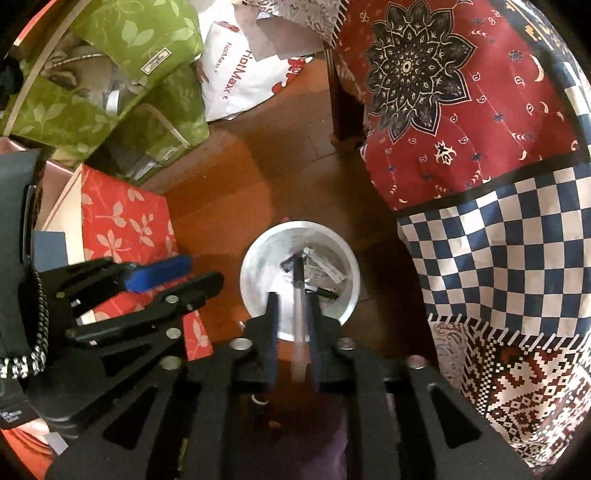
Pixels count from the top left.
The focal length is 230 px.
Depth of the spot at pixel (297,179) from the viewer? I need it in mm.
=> 563 mm
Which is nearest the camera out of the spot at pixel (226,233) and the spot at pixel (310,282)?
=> the spot at pixel (310,282)
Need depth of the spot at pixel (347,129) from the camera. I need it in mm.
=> 487 mm
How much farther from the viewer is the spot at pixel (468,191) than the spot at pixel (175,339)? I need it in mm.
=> 23 mm
